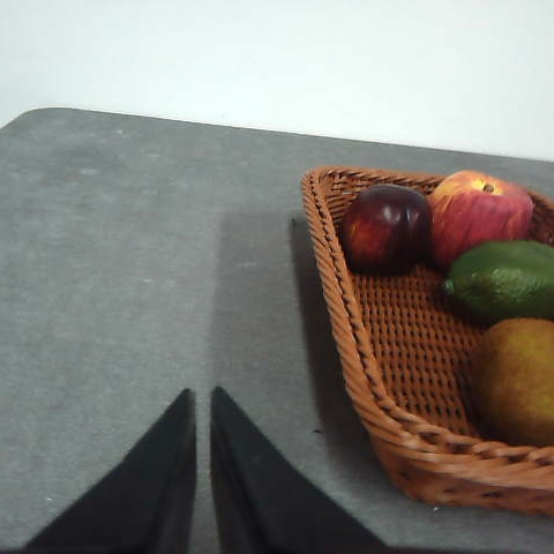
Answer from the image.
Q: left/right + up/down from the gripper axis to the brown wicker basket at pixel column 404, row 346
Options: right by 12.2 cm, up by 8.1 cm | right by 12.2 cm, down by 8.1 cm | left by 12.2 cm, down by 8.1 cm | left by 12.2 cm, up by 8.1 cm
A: right by 12.2 cm, down by 8.1 cm
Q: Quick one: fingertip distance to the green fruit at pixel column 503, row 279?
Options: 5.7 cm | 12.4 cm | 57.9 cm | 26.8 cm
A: 26.8 cm
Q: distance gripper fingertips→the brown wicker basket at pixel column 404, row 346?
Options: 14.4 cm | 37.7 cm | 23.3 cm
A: 23.3 cm
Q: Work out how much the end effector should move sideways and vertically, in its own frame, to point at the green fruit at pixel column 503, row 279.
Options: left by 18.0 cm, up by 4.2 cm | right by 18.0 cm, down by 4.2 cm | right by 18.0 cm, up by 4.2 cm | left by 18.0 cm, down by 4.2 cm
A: right by 18.0 cm, down by 4.2 cm
